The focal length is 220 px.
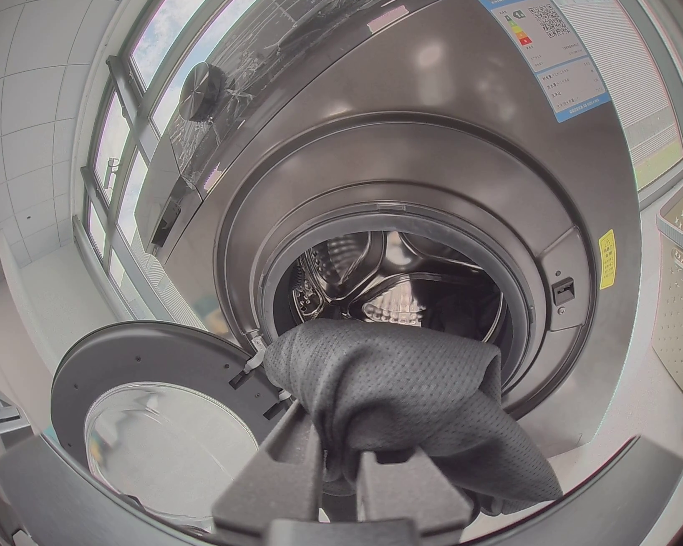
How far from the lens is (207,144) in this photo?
17.0 cm

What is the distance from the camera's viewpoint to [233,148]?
16.9 centimetres

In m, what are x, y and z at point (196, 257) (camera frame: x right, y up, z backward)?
(-0.200, 0.020, -0.264)

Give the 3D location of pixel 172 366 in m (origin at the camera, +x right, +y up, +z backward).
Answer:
(-0.233, -0.133, -0.237)

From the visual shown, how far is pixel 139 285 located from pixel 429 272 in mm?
2832

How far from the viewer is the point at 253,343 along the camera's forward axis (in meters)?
0.32

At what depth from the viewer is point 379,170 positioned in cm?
15.6

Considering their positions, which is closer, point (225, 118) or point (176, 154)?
point (225, 118)

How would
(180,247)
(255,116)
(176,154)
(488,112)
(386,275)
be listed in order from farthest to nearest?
(386,275) > (180,247) > (176,154) > (255,116) > (488,112)

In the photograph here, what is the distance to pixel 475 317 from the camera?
13.78 inches

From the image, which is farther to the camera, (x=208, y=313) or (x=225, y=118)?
(x=208, y=313)

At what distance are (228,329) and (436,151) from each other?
1.197 feet

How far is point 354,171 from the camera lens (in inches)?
6.37

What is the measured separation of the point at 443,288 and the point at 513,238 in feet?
1.14

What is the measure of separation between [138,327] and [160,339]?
4.1 cm

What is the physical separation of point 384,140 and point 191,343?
33.1 centimetres

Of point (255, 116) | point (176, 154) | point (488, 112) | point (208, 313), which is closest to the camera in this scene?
point (488, 112)

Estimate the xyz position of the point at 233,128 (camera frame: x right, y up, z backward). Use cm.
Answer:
(-9.7, 13.0, -15.8)

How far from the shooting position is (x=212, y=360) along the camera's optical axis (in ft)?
0.87

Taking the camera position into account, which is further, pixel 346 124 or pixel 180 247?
pixel 180 247

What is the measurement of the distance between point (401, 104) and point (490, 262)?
138 millimetres

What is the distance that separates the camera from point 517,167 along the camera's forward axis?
0.387 feet

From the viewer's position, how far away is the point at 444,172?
0.14 m
